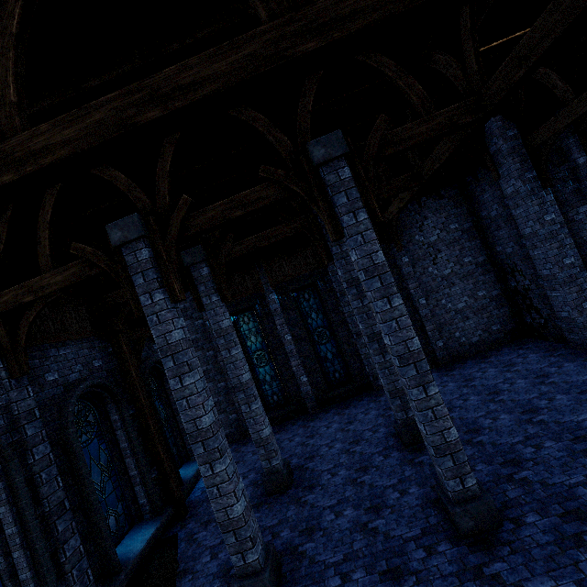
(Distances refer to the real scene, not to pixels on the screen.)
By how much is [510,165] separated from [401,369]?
341 inches

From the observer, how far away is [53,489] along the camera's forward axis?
19.2 feet

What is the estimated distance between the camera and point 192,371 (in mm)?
5367

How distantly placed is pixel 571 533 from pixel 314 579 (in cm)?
413

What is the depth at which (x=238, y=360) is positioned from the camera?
27.3 feet

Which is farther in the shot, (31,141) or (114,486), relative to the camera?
(114,486)

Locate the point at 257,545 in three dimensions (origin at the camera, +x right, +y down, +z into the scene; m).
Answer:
(-0.65, 4.50, 5.24)

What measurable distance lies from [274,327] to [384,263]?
8.78 metres

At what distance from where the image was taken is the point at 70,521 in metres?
5.93

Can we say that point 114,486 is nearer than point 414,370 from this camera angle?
No

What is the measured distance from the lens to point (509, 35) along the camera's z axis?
23.7 ft

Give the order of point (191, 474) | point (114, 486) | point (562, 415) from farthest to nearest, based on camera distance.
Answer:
point (191, 474) → point (114, 486) → point (562, 415)

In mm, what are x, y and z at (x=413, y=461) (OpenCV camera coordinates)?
(2966, 4171, 7273)

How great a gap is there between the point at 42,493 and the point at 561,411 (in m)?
11.4

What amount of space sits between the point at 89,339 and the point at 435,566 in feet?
30.3

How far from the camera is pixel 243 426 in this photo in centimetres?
1305

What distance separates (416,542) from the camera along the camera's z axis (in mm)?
5137

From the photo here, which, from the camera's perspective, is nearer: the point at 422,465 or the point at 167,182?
the point at 167,182

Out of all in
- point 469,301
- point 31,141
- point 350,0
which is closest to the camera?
point 350,0

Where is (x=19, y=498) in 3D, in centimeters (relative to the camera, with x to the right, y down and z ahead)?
(-482, 361, 516)

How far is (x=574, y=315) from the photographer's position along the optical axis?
9250mm

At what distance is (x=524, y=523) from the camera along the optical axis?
188 inches

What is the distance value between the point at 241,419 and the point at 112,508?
608 cm
